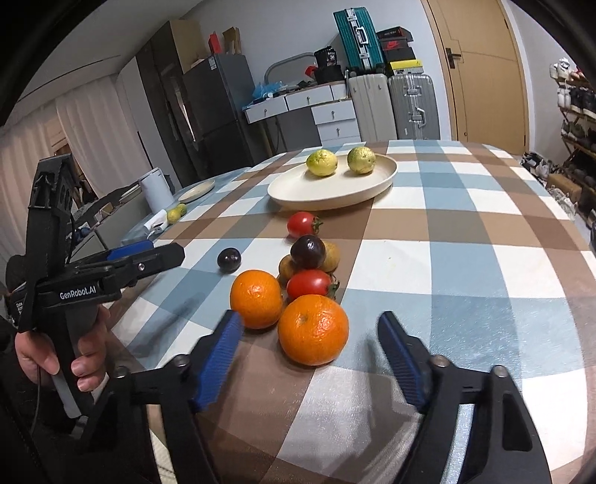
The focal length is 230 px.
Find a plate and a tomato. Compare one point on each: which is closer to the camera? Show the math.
Plate: pixel (297, 188), depth ≈ 36.4 cm
Tomato: pixel (303, 222), depth ≈ 22.7 cm
Compare the depths: 22.7 < 36.4
Answer: tomato
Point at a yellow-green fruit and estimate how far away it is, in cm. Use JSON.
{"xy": [321, 164], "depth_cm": 35.3}
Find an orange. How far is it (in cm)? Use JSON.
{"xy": [313, 325], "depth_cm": 11.4}
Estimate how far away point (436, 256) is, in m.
0.17
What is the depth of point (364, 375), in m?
0.12
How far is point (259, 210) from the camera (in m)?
0.34
